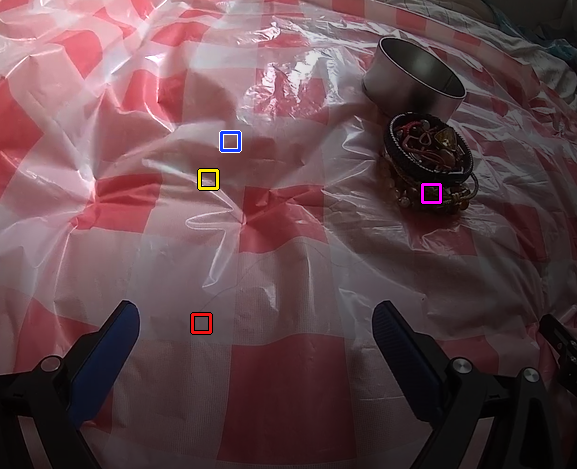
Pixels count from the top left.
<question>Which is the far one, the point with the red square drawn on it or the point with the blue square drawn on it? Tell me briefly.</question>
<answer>That's the point with the blue square drawn on it.</answer>
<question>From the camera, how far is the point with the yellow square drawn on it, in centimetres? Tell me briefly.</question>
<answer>It's about 18.0 cm away.</answer>
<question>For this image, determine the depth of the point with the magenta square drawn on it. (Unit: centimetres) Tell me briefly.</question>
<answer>Maybe 17.9 cm.</answer>
